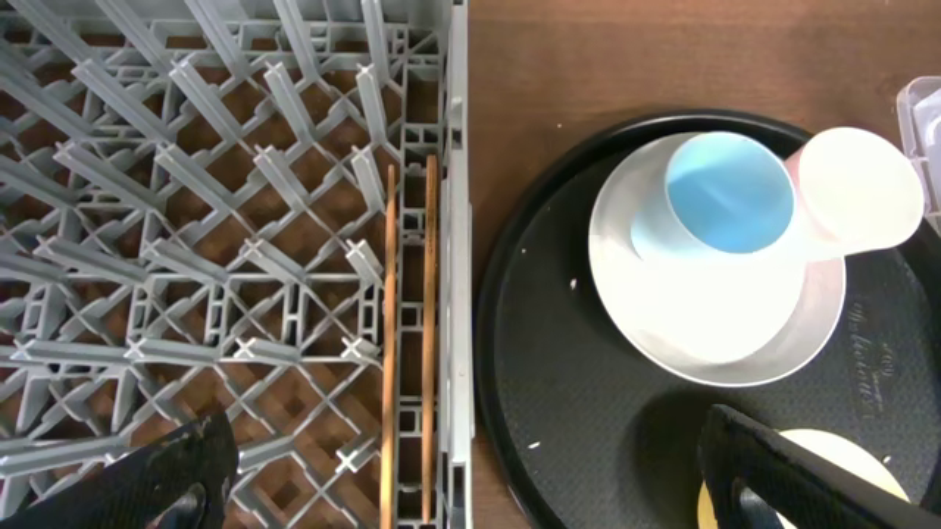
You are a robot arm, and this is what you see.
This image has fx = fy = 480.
the blue cup near [716, 210] offset from gripper (L/R) (cm): right by 15.9
the large round black plastic tray near [593, 418] L/R of the fingertips: right
end effector to the blue cup near [716, 210] axial (cm): 22.2
fingertip-to-pale round plate near [730, 322] lateral offset (cm): right by 18.7
gripper advance to level with the pale round plate near [730, 322] (cm): 22.1
